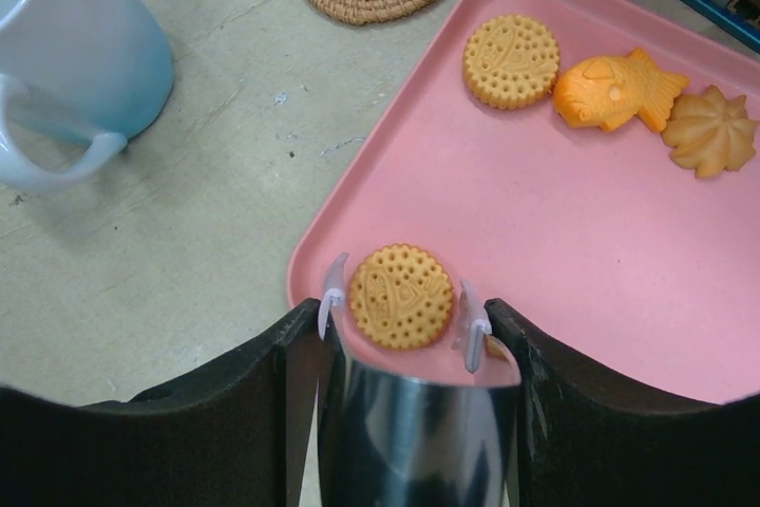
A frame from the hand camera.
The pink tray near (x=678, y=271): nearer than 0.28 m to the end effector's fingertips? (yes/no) Yes
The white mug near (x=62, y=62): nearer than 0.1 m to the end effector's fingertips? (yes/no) No
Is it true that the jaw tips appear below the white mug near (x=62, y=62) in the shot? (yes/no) Yes
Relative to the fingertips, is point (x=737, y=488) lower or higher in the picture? Lower
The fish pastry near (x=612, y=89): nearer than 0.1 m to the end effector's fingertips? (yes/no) No
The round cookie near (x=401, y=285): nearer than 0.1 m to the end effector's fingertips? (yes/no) Yes
